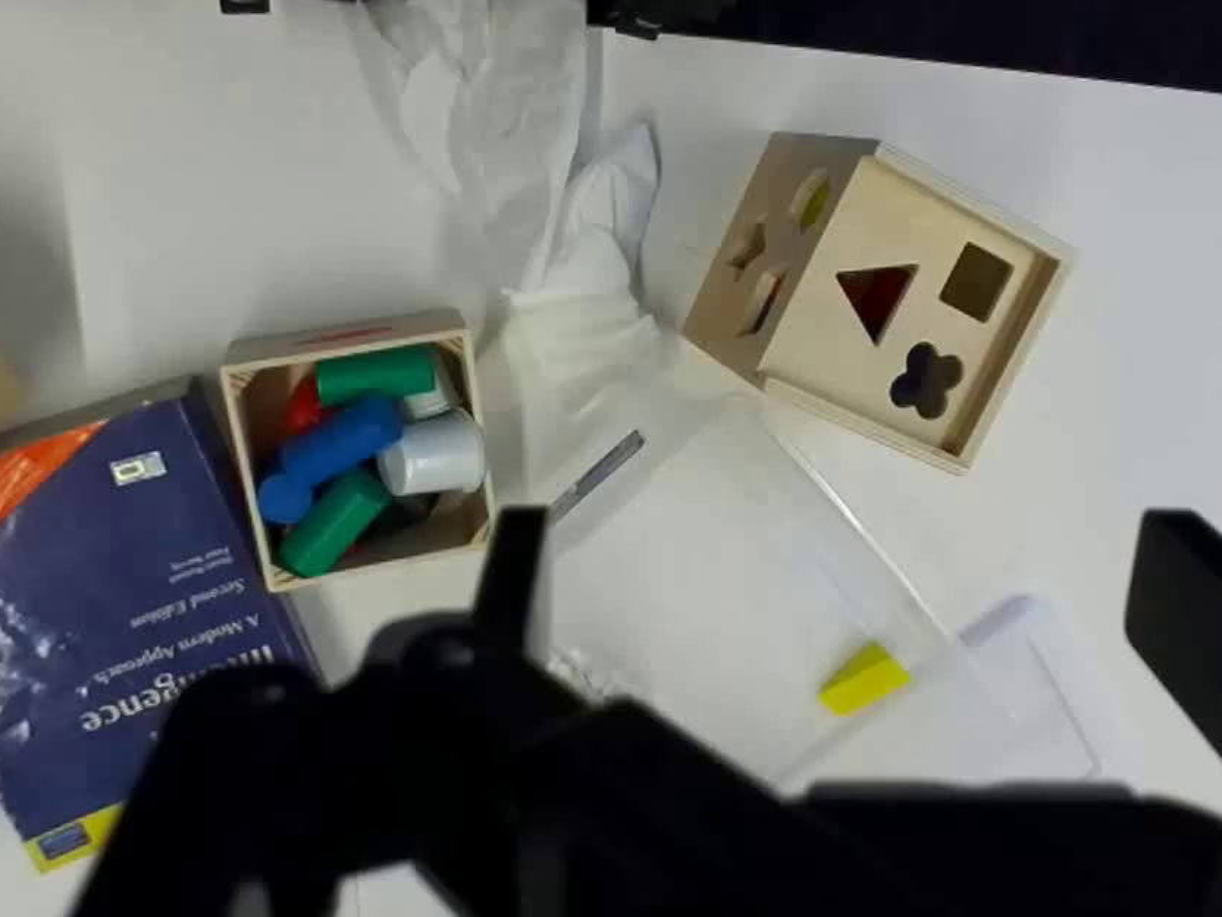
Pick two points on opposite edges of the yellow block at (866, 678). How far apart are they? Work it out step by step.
Real size ≈ 6.3 cm
Opposite edges: (832, 713), (891, 654)
Apparent size = √((891 − 832)² + (713 − 654)²) = 83 px
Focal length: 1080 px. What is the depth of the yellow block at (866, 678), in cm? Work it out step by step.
Depth = focal length × real size / apparent size = 1080 × 6.3 / 83 = 82.0 cm
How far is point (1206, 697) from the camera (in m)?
0.141
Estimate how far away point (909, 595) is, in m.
0.803
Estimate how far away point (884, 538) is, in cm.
78.3
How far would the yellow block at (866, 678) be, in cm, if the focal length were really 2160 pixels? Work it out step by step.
Depth = focal length × real size / apparent size = 2160 × 6.3 / 83 = 164.0 cm
